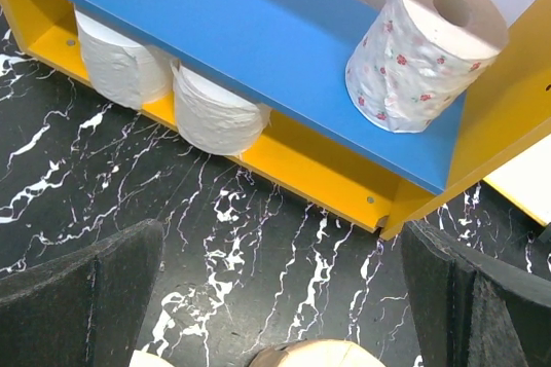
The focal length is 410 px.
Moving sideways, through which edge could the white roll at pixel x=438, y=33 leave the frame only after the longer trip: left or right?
left
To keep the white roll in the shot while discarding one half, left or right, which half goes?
left
